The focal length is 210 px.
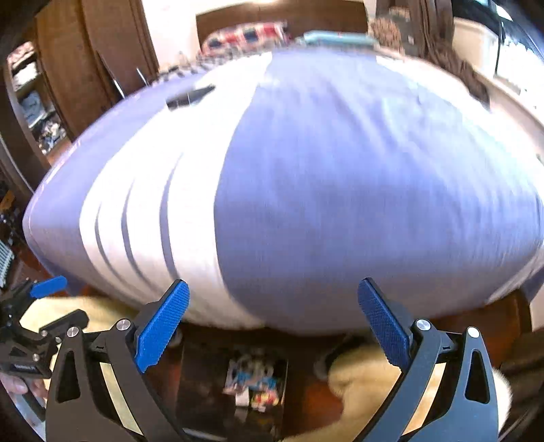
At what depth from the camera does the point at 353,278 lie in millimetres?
134

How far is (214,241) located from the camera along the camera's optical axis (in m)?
0.15

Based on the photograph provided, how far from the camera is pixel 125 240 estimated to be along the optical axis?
0.17m

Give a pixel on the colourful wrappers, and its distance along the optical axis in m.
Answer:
(255, 384), 0.420 m

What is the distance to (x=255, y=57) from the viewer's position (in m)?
0.67

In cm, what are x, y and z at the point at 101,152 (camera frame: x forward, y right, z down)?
(28.8, -32.9, -13.8)

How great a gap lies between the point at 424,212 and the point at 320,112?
5.73 inches

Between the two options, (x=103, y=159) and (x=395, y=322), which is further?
(x=103, y=159)

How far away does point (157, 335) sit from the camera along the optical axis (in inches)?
2.76

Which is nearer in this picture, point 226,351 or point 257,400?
point 257,400

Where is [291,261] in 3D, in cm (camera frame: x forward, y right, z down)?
(14.0, 1.3, 2.5)

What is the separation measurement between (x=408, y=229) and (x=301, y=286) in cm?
8.8

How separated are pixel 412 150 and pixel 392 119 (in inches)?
2.34

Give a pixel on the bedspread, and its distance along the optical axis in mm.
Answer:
[340, 177], 142 mm

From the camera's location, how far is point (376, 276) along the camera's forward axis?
13.0cm

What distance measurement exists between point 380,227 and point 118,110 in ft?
2.98

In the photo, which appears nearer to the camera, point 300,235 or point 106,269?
point 300,235

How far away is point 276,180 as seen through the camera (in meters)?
0.15

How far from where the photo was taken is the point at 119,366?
0.04 m
